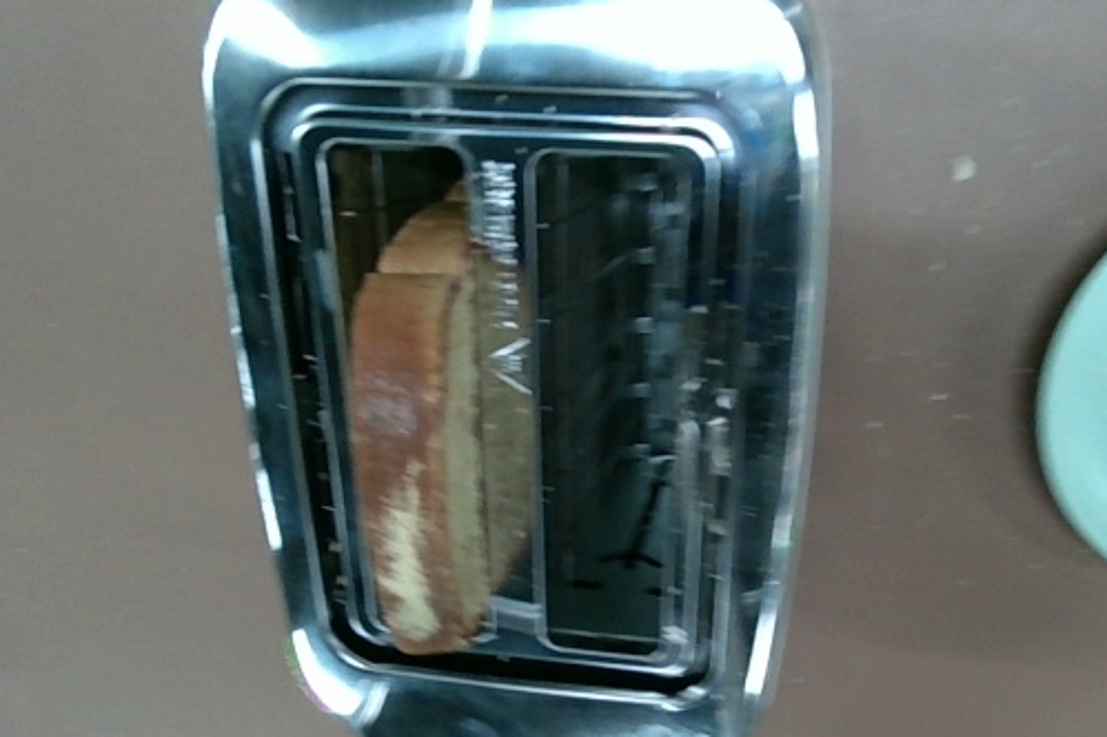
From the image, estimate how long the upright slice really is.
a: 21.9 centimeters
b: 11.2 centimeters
b: 11.2 centimeters
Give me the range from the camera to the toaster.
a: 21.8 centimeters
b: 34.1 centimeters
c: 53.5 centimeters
a: 21.8 centimeters
